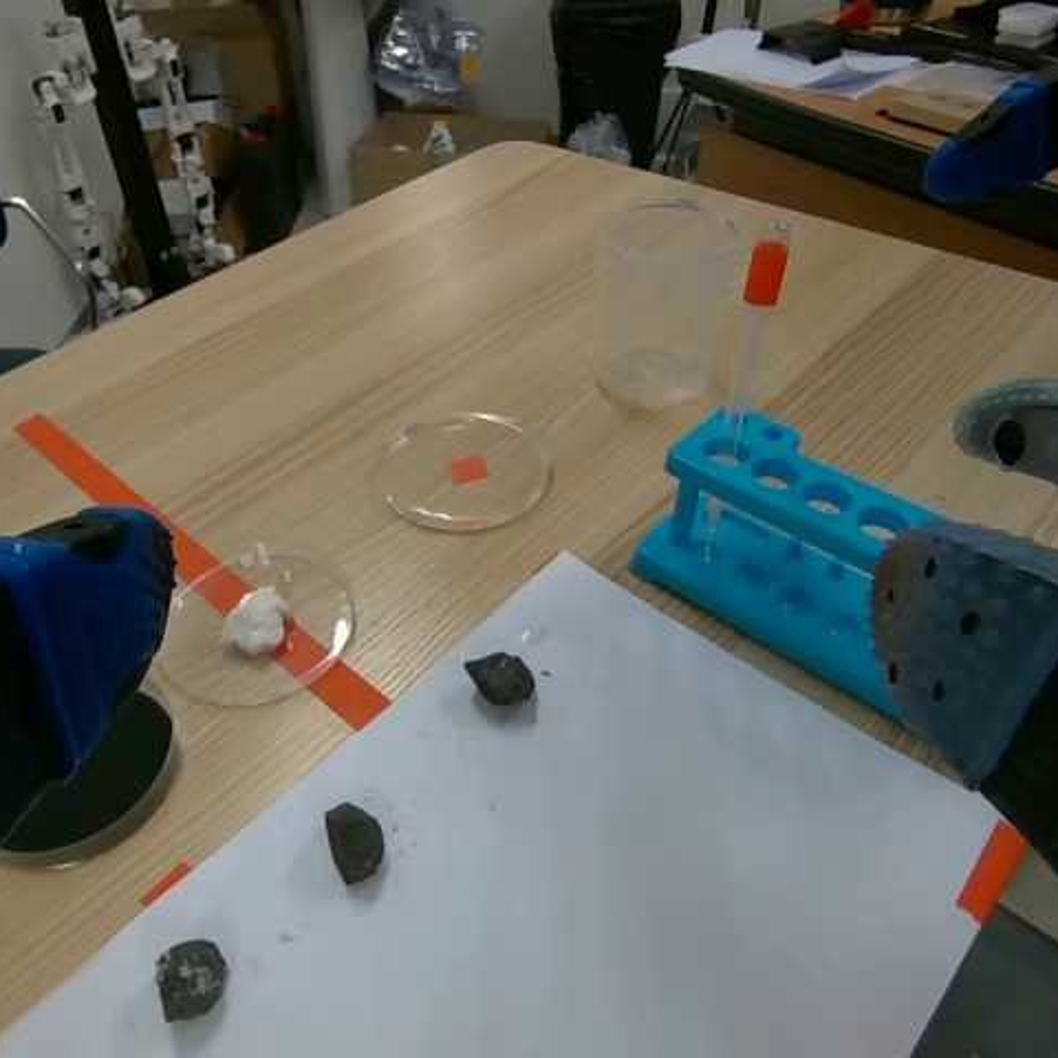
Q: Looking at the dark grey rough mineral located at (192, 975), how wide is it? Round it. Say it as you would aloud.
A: Two centimetres.
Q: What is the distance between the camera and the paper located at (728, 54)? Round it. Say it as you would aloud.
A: Ninety-three centimetres.
